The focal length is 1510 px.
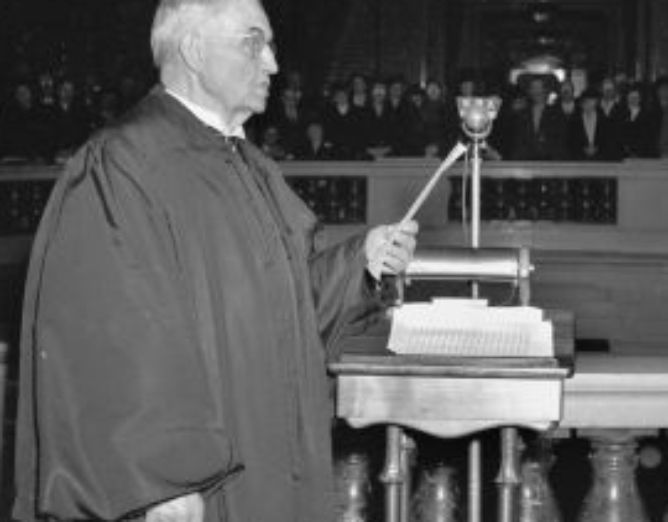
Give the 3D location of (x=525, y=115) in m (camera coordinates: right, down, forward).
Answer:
(2.38, -1.81, 18.59)

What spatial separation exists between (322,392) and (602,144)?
49.3 ft

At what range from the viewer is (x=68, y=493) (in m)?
3.14

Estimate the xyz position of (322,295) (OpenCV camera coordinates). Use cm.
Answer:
(-3, 8, 363)

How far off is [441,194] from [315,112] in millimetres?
2486

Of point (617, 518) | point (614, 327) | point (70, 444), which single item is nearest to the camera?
point (70, 444)

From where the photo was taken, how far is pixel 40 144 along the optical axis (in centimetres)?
1720

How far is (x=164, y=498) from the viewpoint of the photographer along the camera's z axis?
3.13m

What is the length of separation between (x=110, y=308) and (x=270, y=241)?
47 cm

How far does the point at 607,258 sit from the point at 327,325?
13807mm

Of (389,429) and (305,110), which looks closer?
(389,429)

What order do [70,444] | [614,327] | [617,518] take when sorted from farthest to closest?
1. [614,327]
2. [617,518]
3. [70,444]

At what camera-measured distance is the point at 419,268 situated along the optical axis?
343 cm

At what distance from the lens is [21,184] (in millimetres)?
15653

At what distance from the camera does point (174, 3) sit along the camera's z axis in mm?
3393

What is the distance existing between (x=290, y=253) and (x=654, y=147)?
49.8 ft

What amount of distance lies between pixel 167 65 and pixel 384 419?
0.95m

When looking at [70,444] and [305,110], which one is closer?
[70,444]

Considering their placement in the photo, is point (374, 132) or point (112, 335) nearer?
point (112, 335)

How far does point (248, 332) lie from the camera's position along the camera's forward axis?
135 inches

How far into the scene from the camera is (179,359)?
10.6ft

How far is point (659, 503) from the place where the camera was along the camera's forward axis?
914 cm

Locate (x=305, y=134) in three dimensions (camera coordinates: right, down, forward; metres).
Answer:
(-0.34, -1.53, 18.37)
